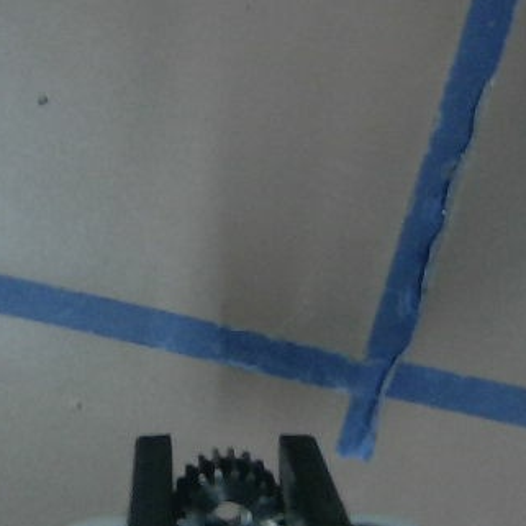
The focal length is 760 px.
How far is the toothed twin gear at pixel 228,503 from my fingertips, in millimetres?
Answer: 15 mm
